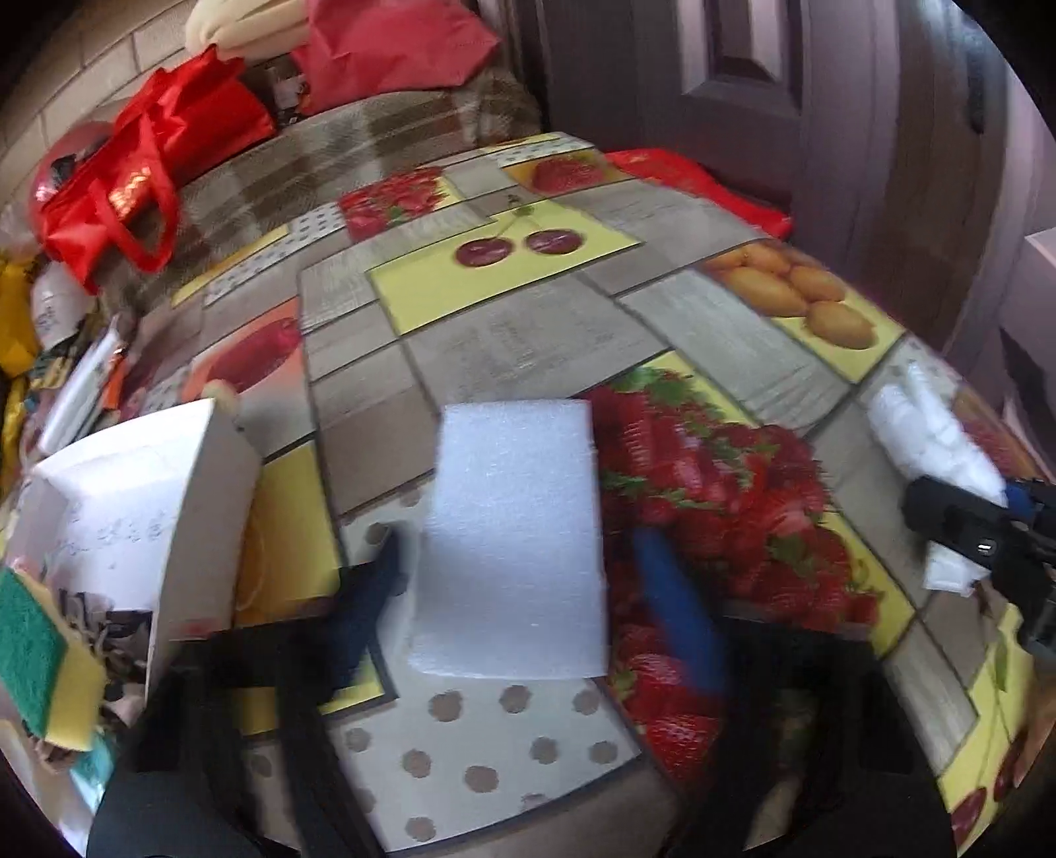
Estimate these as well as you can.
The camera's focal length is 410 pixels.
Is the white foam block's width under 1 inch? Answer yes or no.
no
